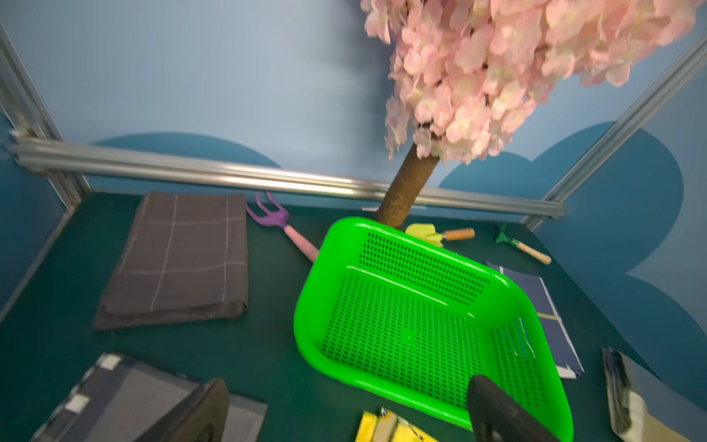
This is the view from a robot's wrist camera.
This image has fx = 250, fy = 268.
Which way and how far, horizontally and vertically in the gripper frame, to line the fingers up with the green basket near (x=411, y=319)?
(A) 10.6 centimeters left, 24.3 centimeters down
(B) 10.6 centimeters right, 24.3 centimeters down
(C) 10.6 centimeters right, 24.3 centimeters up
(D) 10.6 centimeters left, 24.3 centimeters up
(B)

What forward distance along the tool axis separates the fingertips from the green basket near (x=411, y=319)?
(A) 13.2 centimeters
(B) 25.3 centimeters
(B)

